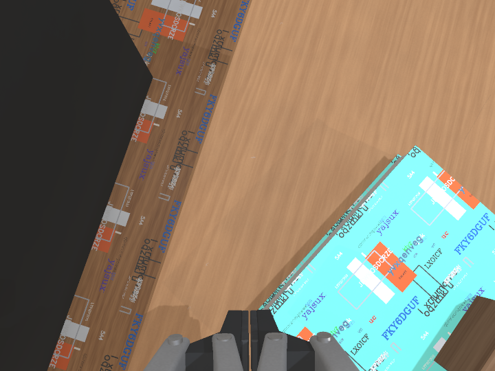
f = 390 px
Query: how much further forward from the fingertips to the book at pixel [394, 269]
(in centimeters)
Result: 6.4
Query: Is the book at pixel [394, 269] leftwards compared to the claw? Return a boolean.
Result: false
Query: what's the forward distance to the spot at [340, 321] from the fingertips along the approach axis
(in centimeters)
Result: 5.8
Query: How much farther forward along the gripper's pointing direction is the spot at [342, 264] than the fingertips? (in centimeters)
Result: 6.4
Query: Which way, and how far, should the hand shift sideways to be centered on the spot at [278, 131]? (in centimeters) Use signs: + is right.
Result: +1.9
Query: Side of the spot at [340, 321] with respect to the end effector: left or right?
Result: right
